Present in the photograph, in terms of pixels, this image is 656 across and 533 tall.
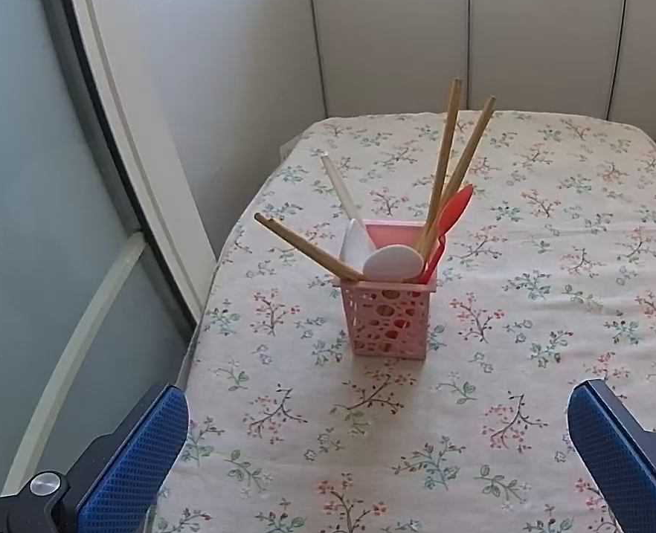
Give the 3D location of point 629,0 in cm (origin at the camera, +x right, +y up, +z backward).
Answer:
(72.0, 65.7, -80.1)

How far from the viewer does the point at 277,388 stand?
1.306 ft

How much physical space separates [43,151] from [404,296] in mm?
290

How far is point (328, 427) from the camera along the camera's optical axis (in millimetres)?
365

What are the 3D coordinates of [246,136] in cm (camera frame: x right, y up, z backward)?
(-15.5, 24.0, -82.4)

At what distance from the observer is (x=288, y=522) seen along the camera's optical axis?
309 millimetres

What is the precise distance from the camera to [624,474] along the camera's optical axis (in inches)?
2.81

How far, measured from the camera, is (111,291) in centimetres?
33.7

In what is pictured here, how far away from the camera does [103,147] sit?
325mm

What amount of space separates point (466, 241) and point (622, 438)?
0.450 meters

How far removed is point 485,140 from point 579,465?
50.2 cm

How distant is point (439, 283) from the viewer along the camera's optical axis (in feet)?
1.518

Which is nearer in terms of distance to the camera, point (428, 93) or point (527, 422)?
point (527, 422)

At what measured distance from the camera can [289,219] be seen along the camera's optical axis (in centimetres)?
56.6

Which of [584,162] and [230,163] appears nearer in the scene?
[584,162]

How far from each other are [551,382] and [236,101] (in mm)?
673

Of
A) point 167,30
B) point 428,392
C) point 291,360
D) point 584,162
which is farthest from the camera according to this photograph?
point 584,162

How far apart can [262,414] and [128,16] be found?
351 millimetres

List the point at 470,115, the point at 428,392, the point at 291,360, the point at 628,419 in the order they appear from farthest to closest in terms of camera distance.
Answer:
the point at 470,115
the point at 291,360
the point at 428,392
the point at 628,419

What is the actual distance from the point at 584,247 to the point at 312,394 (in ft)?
1.135

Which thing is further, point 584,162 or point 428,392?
point 584,162

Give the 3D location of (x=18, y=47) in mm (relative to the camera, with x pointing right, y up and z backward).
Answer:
(-214, 142, -230)

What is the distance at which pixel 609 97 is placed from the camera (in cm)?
99.6
